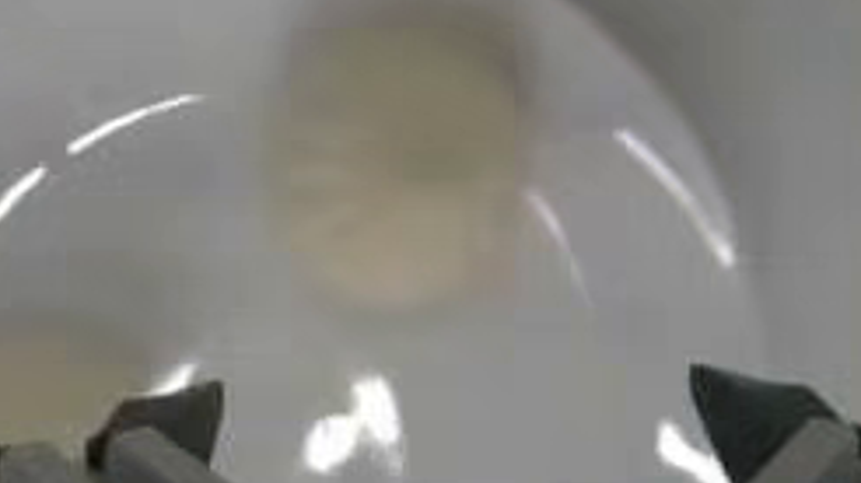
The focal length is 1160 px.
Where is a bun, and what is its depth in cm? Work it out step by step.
Pixel: (400, 155)
Edge pixels: (399, 26), (399, 309)
Span in pixels = 309 - 26 = 283 px
Actual span ≈ 8.8 cm
Distance = focal length * actual span / span in pixels = 1160 * 8.8 / 283 = 36.1 cm
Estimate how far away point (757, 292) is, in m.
0.411
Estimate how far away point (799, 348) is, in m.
0.422
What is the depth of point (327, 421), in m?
0.356
